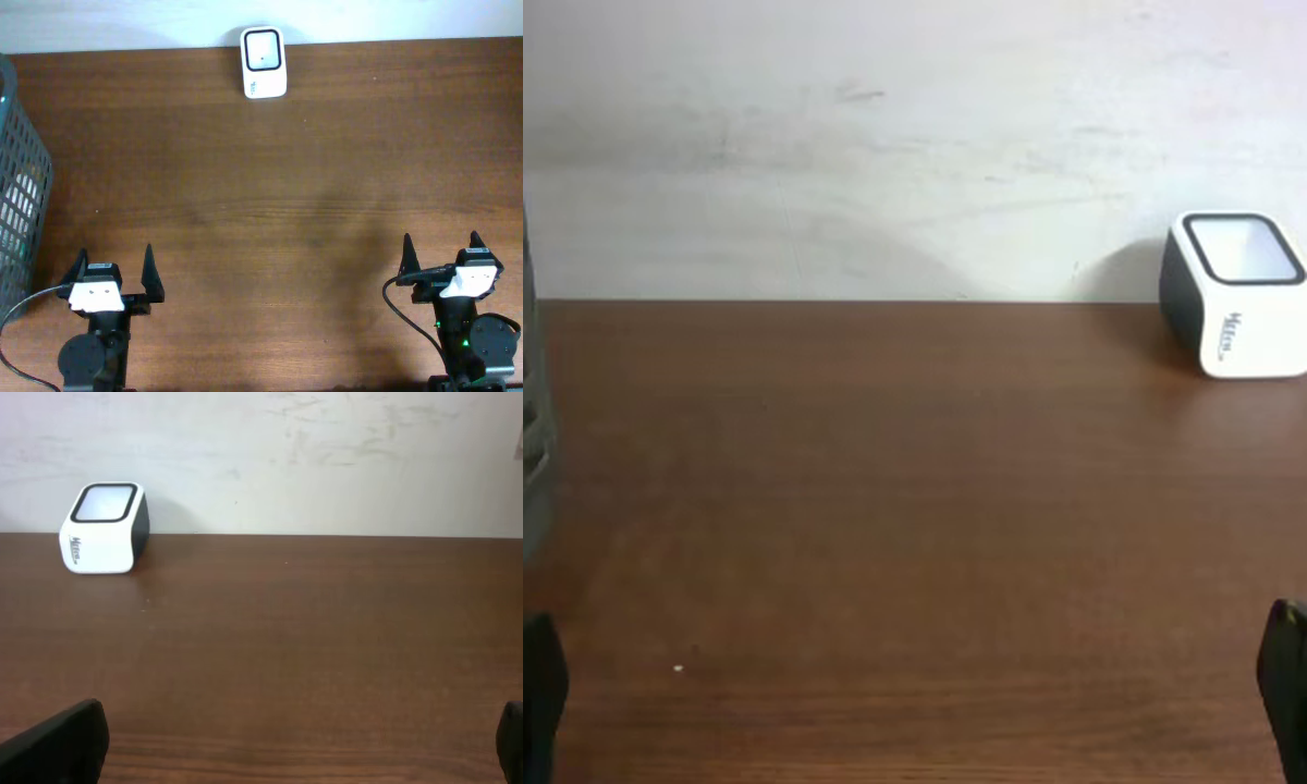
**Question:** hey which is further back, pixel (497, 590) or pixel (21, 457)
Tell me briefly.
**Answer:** Pixel (21, 457) lies farther out.

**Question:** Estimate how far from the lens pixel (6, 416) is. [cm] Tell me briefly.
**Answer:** Roughly 58.5cm from the viewpoint.

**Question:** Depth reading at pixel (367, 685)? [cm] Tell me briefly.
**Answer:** Estimated at 33.6cm.

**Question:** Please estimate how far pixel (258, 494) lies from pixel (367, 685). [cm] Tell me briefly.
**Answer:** 37.6cm

